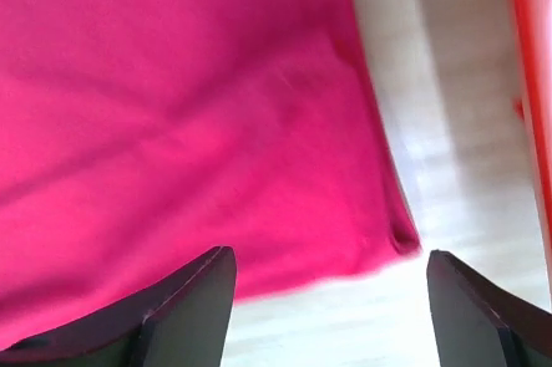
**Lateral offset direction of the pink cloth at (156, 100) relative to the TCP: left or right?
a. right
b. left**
b

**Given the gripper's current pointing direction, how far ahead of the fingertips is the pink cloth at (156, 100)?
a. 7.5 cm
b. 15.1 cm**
a

